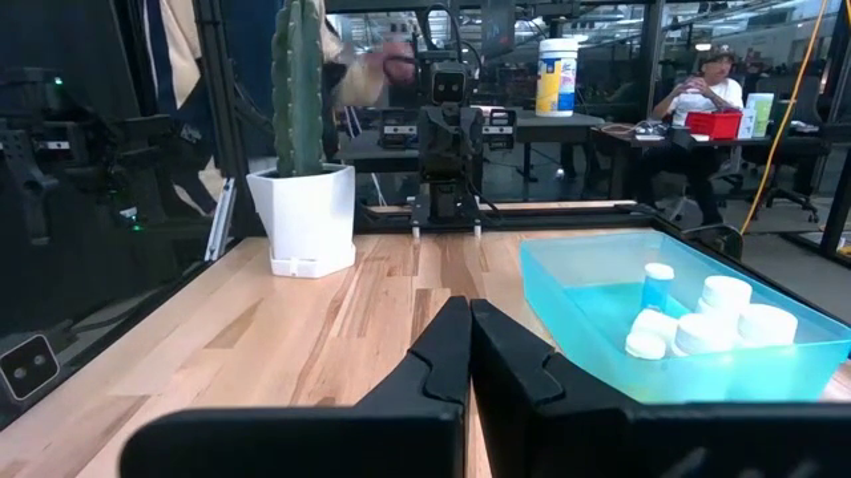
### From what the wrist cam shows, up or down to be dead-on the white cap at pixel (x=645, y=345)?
down

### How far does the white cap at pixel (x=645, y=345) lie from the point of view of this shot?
31.9 cm

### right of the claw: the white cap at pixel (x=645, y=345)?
yes

